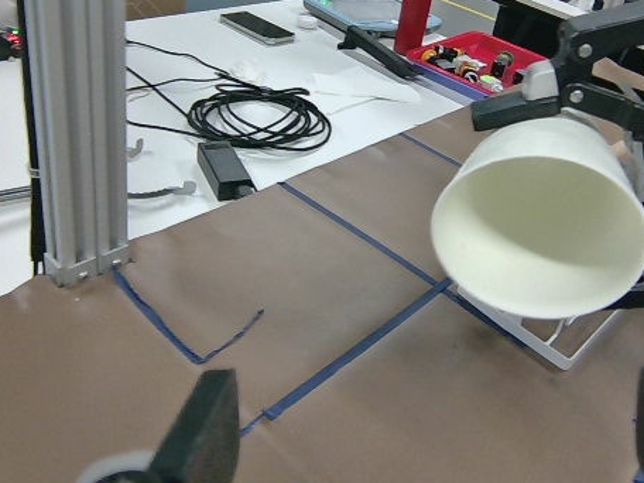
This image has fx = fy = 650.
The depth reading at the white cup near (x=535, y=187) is 316 mm.
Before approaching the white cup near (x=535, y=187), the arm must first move 55 mm to the right and 20 mm up.
